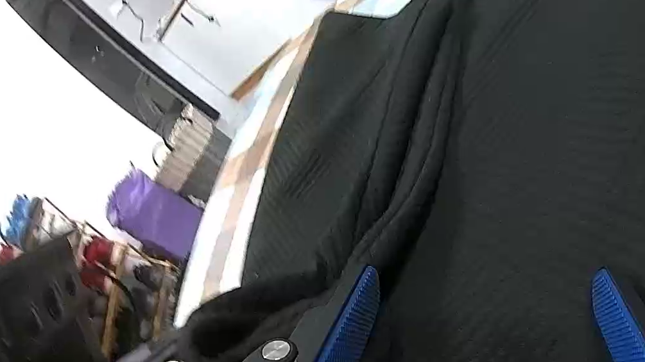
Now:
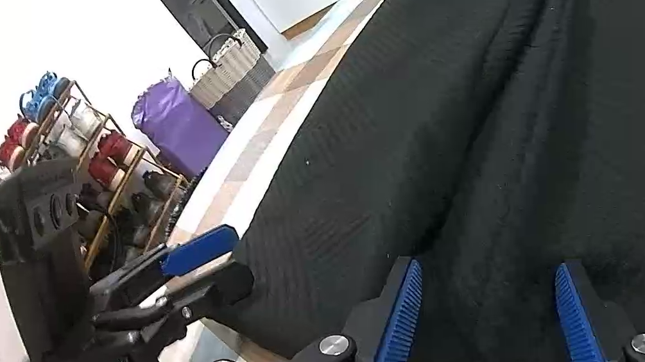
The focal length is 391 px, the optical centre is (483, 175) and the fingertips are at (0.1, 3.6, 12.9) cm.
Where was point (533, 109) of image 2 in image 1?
[425, 184]
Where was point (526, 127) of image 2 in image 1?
[421, 203]
